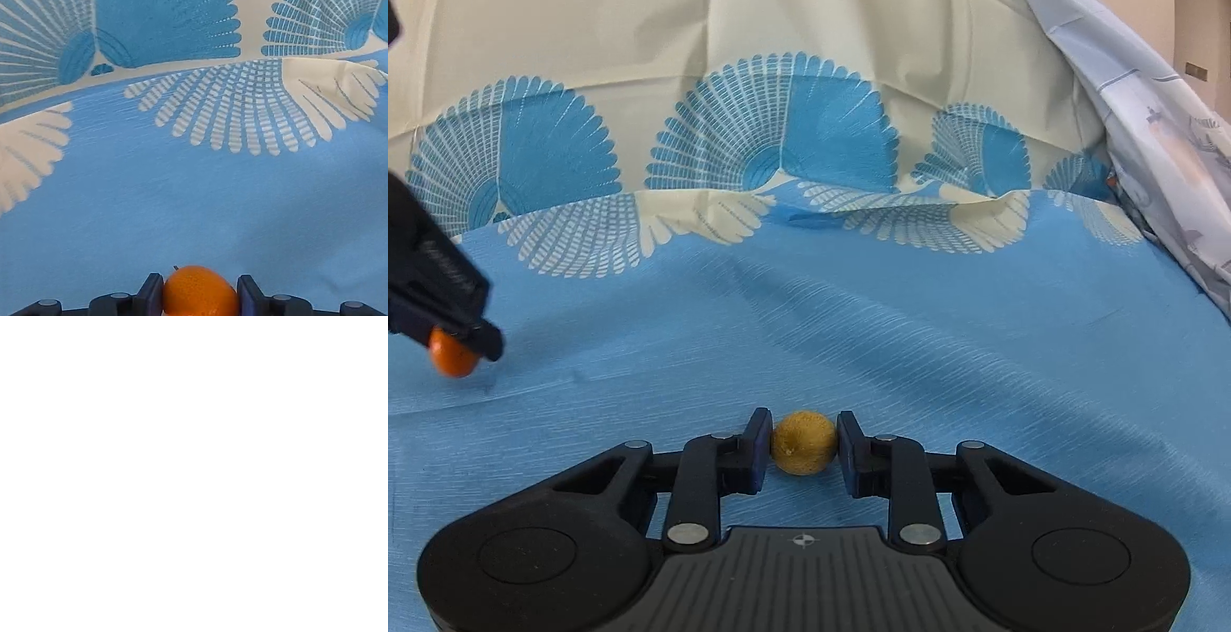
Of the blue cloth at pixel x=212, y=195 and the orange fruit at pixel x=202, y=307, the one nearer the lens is the orange fruit.
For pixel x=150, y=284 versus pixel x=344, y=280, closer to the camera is pixel x=150, y=284.
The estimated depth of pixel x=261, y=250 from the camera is 19.5 cm.
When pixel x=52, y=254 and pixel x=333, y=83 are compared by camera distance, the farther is pixel x=333, y=83.
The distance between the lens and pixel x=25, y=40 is 24.5 cm.
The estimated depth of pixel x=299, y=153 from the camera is 23.9 cm.
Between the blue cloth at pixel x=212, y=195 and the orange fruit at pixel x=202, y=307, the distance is 10.9 cm.
